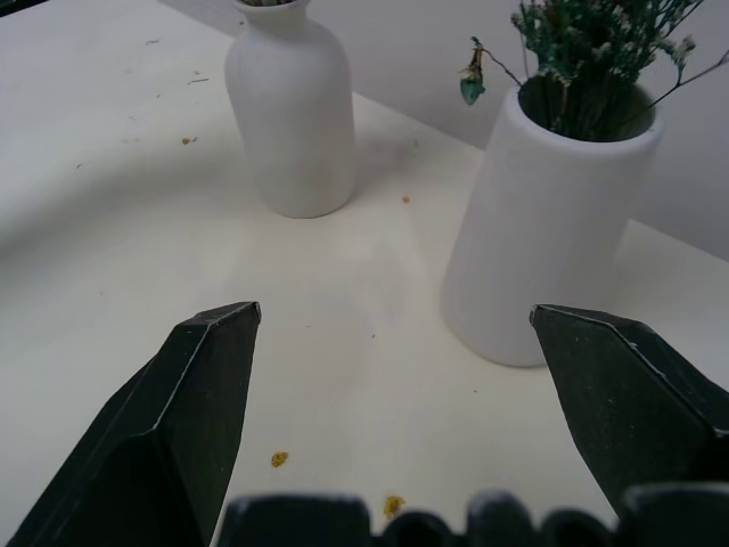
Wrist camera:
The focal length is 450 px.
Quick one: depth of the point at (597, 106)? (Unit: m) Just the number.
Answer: 0.165
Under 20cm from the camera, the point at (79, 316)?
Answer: No
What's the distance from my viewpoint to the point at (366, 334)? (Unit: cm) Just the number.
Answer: 27.5
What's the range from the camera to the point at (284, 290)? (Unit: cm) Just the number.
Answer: 29.6
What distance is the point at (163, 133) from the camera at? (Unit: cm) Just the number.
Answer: 39.8
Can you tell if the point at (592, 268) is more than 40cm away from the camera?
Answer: No
